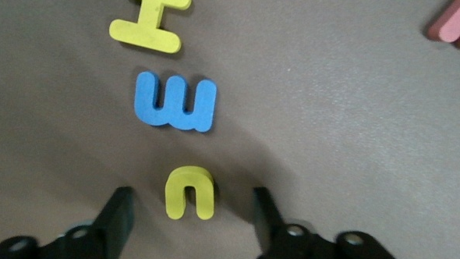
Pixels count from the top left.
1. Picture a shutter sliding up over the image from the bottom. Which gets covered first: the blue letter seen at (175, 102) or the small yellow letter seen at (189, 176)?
the small yellow letter
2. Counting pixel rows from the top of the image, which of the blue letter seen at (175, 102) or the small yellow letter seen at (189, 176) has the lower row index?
the blue letter
